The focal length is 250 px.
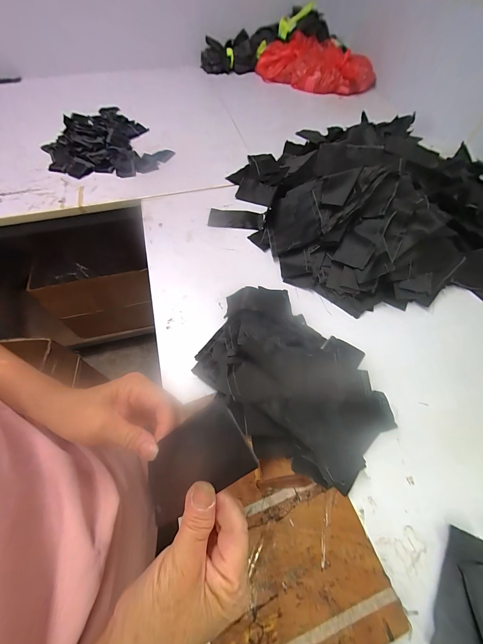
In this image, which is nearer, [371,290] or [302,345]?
[302,345]

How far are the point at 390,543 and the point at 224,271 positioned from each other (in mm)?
432

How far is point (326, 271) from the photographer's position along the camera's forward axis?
0.450 meters

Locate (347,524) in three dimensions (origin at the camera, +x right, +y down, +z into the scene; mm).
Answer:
(114, 218, 275)

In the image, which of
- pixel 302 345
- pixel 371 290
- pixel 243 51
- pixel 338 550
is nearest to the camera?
pixel 338 550

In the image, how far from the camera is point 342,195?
429 mm

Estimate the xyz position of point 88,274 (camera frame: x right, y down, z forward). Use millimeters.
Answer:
(-547, -171, 914)

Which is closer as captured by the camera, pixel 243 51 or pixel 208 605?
pixel 208 605

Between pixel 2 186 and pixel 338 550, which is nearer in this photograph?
pixel 338 550

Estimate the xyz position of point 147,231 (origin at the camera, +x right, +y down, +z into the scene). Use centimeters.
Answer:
(-19.3, -18.7, 52.7)

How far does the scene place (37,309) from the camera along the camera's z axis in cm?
114.8

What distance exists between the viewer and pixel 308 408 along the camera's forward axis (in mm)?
311

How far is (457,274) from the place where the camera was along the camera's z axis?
0.445m

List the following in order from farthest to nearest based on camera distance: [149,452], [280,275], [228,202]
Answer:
[228,202] → [280,275] → [149,452]

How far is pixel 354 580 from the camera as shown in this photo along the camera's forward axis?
252mm

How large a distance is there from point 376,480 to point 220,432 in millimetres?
195

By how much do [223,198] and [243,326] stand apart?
0.364m

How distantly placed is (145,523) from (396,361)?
38.3 cm

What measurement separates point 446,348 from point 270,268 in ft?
1.010

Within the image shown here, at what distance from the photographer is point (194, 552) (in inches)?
6.31

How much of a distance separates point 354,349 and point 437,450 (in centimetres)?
15.7

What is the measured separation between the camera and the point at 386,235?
41.7 centimetres

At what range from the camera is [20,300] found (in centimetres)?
113.4
